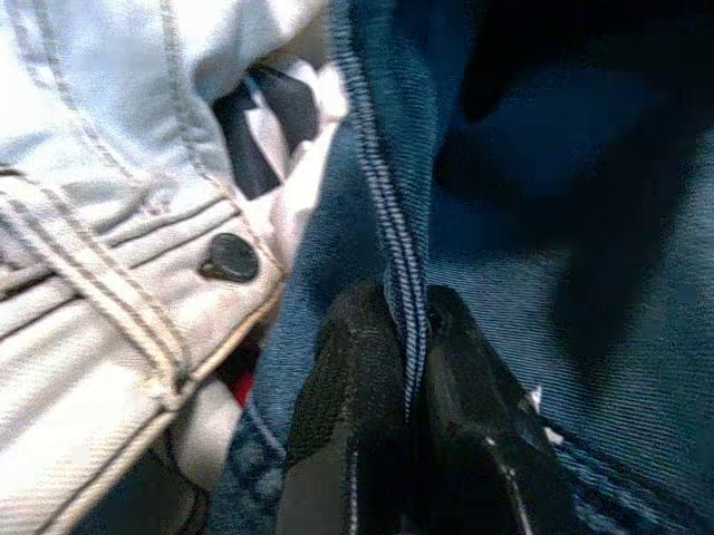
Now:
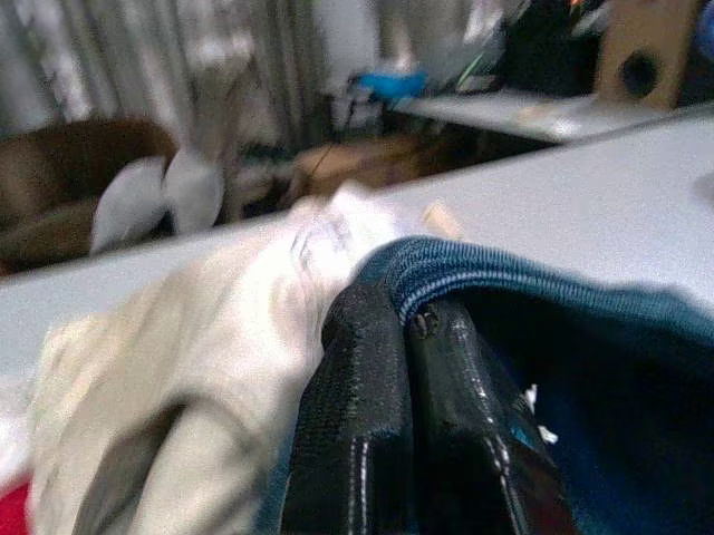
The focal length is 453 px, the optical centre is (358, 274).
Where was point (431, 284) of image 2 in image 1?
moved
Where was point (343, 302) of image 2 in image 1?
on the gripper
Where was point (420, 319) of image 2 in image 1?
on the gripper
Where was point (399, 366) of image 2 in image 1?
on the gripper
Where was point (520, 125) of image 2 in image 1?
out of view
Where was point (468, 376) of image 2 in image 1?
on the gripper
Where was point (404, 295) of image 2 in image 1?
on the gripper
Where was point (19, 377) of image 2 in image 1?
out of view
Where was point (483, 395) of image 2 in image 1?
on the gripper
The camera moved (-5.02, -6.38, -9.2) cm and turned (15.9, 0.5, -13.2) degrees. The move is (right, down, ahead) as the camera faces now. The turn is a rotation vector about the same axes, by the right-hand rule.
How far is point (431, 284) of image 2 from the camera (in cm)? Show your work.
Same point in image 1: it moved, so can't triangulate
Depth: about 8.5 cm
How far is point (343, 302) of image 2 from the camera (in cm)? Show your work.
Same point in image 1: it moves with the camera, so can't triangulate
Depth: about 8.2 cm
